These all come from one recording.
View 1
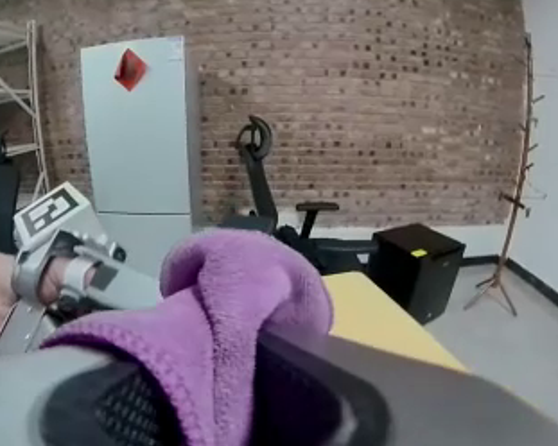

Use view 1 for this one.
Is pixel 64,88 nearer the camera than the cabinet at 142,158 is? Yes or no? no
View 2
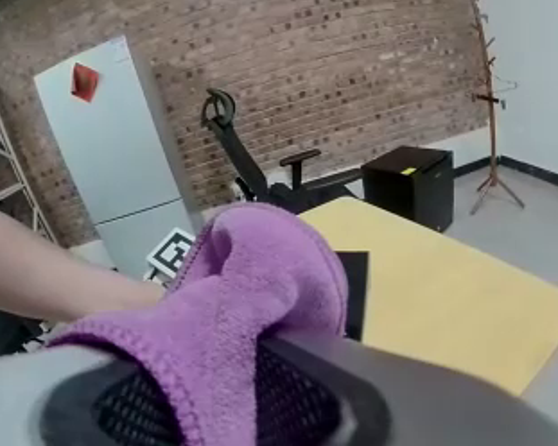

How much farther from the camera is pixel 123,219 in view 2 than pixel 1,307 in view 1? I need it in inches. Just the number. 41.8
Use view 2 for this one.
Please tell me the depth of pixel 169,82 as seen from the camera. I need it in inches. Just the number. 58.3
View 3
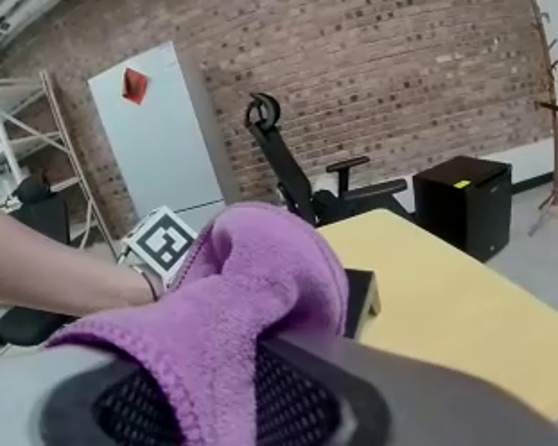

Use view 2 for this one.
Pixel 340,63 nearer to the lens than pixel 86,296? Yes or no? no
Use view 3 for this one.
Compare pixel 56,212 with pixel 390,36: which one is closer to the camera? pixel 56,212
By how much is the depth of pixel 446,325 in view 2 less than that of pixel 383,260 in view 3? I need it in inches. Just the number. 7.4
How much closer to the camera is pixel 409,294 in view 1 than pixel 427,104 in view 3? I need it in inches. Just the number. 9.6
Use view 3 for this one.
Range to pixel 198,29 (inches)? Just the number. 56.5
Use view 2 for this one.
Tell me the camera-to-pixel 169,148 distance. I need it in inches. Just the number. 51.4
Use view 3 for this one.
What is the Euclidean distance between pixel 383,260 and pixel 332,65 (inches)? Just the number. 57.1
